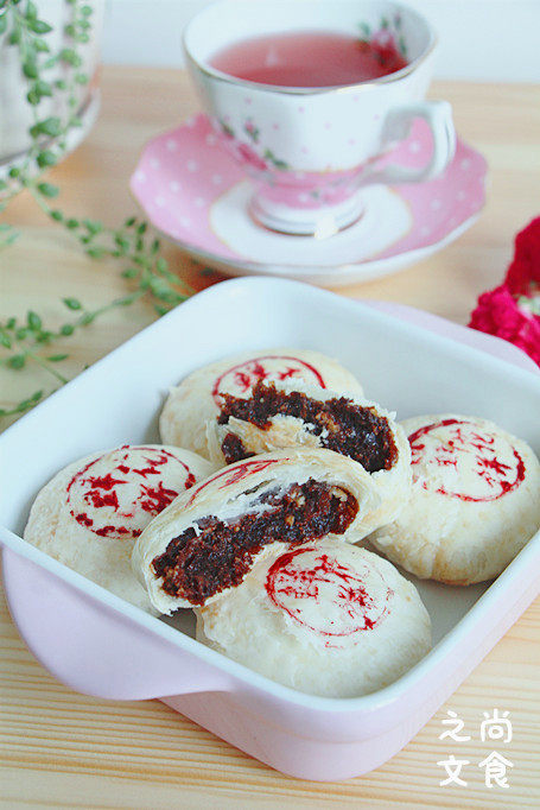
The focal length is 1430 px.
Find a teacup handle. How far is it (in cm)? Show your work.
Position in the image: (401, 132)
Edges: (393, 182), (443, 101)
Apparent size = sqrt((443 - 393)^2 + (182 - 101)^2) = 95 px
Real size ≈ 3.6 cm
Depth = focal length * real size / apparent size = 1430 * 3.6 / 95 = 54.2 cm
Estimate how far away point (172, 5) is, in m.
0.781
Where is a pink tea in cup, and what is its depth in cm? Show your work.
Position in the image: (307, 59)
Edges: (210, 59), (402, 59)
Apparent size = 402 - 210 = 192 px
Real size ≈ 7.7 cm
Depth = focal length * real size / apparent size = 1430 * 7.7 / 192 = 57.3 cm
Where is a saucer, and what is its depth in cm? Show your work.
Position in the image: (344, 257)
Edges: (138, 200), (472, 221)
Apparent size = sqrt((472 - 138)^2 + (221 - 200)^2) = 335 px
Real size ≈ 13.7 cm
Depth = focal length * real size / apparent size = 1430 * 13.7 / 335 = 58.5 cm
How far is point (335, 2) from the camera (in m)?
0.580
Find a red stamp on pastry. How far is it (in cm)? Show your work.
Position in the image: (126, 489)
Edges: (70, 512), (185, 464)
Apparent size = sqrt((185 - 70)^2 + (512 - 464)^2) = 125 px
Real size ≈ 3.8 cm
Depth = focal length * real size / apparent size = 1430 * 3.8 / 125 = 43.5 cm
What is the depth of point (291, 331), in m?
0.503
